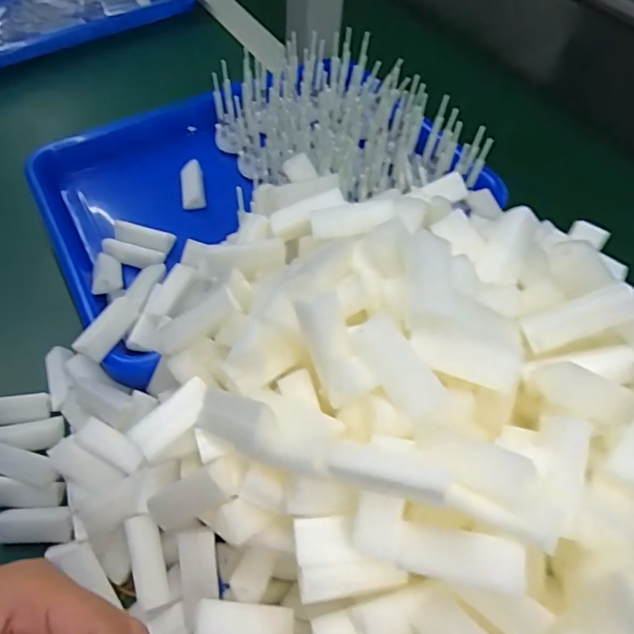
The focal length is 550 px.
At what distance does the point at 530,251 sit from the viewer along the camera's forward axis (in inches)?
11.70

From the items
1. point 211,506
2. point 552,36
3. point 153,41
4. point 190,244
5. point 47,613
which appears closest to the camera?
point 47,613

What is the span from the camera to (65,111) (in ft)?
2.089

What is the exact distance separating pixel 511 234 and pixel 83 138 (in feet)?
1.189

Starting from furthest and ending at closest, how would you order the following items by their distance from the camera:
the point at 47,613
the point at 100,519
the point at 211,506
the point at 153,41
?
1. the point at 153,41
2. the point at 100,519
3. the point at 211,506
4. the point at 47,613

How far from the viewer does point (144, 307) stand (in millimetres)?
353

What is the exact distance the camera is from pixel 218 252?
32.3cm

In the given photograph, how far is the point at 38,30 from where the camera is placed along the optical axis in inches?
24.19

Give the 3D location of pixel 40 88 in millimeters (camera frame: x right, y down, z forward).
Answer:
(-338, -280, 627)

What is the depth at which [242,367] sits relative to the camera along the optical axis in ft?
0.874

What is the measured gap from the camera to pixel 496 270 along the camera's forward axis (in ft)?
0.968

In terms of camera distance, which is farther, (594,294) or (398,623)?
(594,294)

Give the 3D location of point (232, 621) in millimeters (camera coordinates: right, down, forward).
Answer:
(-39, 137, 251)

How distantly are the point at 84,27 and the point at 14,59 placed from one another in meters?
0.096

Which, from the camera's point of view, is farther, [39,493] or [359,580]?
[39,493]

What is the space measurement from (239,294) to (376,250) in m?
0.078

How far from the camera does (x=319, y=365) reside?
252mm

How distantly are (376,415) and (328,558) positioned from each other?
2.40 inches

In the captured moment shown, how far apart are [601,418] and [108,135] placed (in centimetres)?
43.0

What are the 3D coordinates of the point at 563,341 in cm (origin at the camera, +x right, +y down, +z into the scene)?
(11.0, 1.0, 26.3)

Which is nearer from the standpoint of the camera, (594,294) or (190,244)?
(594,294)

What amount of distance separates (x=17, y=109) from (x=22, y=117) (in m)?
0.012

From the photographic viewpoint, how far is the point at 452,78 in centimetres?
163.2
